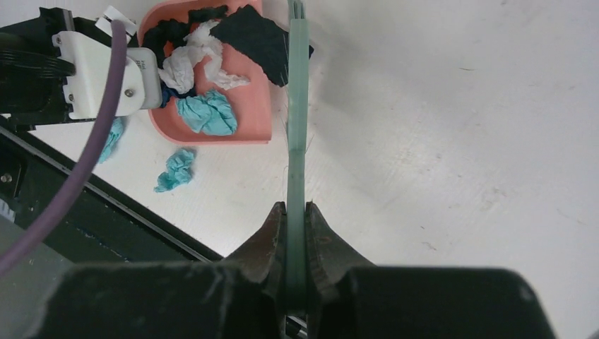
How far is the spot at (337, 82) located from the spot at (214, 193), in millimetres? 208 mm
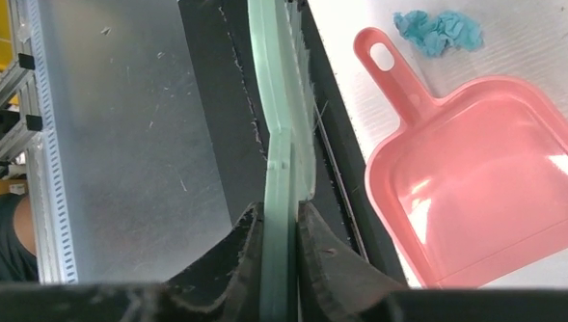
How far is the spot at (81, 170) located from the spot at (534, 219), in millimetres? 599 mm
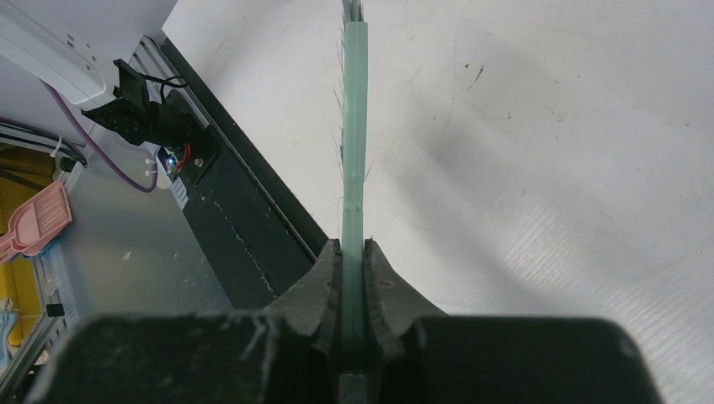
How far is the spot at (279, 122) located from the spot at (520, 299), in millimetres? 356 mm
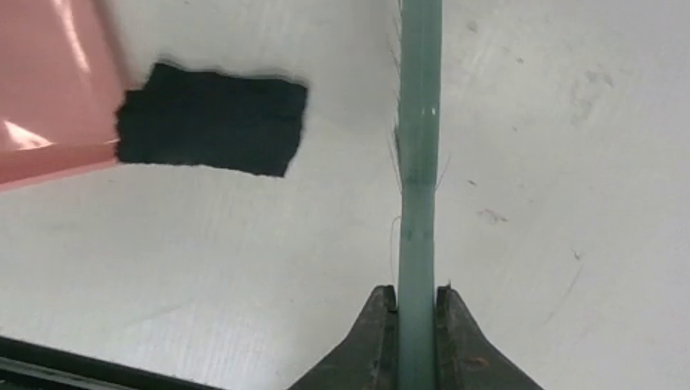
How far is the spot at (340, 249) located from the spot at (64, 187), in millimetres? 151 mm
